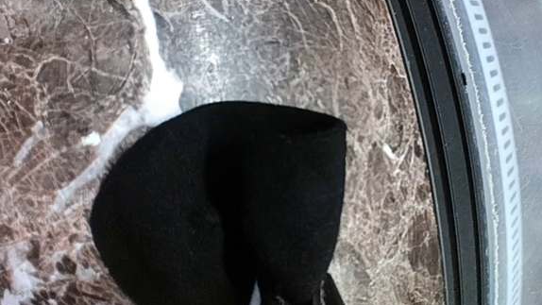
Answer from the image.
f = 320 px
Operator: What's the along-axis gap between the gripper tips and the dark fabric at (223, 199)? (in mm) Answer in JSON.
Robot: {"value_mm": 7}
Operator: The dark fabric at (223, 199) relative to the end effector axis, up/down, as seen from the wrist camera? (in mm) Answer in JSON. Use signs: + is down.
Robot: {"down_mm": -30}
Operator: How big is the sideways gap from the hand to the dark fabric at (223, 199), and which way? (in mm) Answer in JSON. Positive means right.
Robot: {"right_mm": -22}
